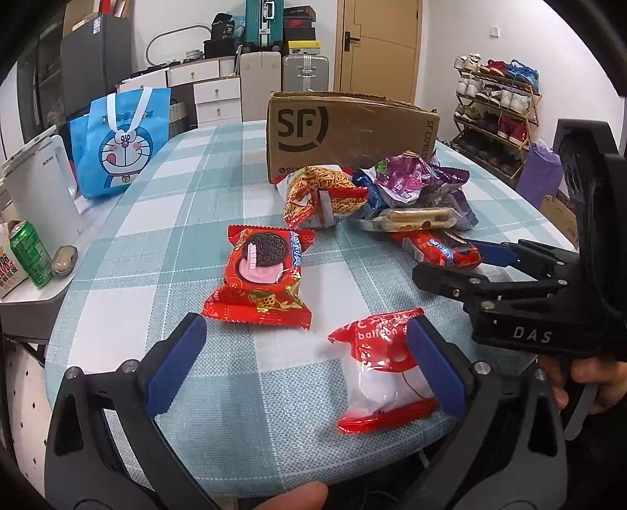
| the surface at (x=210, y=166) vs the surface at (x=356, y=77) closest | The surface at (x=210, y=166) |
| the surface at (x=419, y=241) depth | 204mm |
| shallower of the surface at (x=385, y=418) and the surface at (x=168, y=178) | The surface at (x=385, y=418) |
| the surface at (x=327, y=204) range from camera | 233mm |
